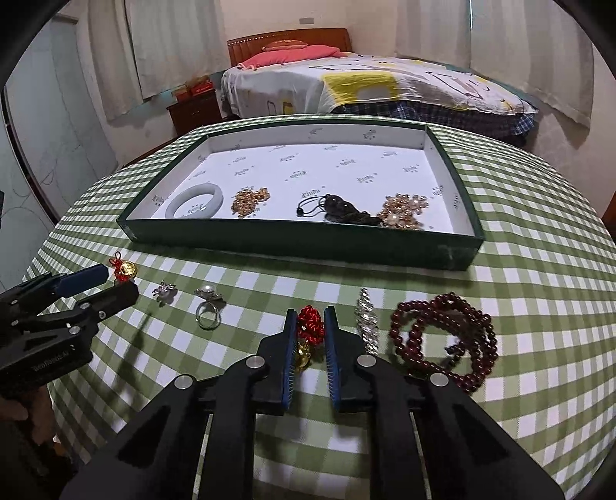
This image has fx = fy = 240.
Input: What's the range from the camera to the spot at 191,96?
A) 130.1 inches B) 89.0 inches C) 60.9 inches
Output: C)
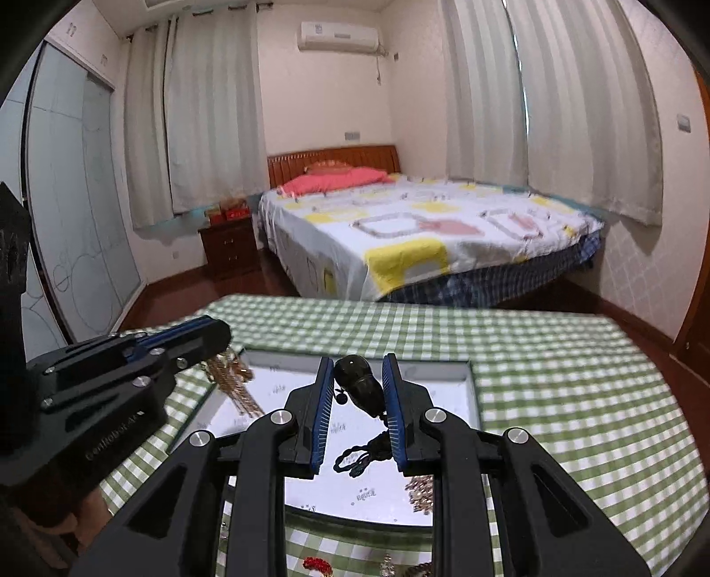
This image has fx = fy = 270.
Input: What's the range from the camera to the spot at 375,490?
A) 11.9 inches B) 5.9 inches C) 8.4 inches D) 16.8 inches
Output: C)
